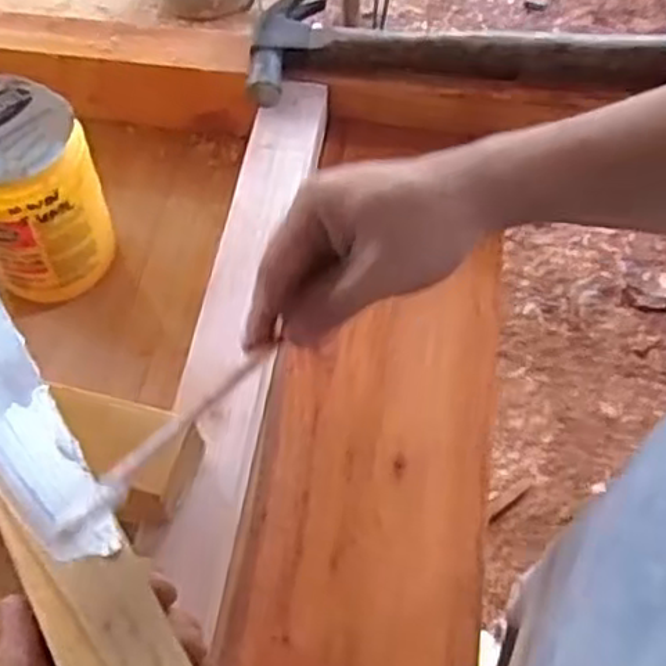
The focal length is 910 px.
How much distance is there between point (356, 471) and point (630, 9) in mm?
1811

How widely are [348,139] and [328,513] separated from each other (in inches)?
12.18

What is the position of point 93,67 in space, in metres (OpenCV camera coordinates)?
(-0.201, -0.223, 0.733)

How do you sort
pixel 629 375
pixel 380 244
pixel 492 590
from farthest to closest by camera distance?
pixel 629 375 → pixel 492 590 → pixel 380 244

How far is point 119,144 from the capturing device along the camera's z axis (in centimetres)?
76.2

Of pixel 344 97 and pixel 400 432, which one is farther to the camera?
pixel 344 97

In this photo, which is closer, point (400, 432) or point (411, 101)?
point (400, 432)

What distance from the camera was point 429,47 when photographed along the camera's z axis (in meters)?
0.704

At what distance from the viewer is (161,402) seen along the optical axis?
2.109 feet

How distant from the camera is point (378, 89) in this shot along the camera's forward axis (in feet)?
2.330

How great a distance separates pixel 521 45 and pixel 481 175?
305 mm

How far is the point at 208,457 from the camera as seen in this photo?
552 mm

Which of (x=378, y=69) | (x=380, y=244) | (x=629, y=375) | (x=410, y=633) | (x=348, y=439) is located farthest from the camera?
(x=629, y=375)

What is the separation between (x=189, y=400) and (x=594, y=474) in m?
1.087

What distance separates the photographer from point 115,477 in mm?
414

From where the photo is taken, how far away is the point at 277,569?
1.836 feet

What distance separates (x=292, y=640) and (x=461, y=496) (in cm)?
13.7

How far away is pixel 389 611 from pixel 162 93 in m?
0.445

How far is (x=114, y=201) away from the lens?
751 mm

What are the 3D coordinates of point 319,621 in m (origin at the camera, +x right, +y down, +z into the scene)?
(-0.009, 0.165, 0.547)

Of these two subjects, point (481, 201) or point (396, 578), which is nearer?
point (481, 201)

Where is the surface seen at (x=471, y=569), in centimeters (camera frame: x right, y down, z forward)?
(8.2, 13.9, 56.7)

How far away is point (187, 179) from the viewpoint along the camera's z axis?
0.762 metres
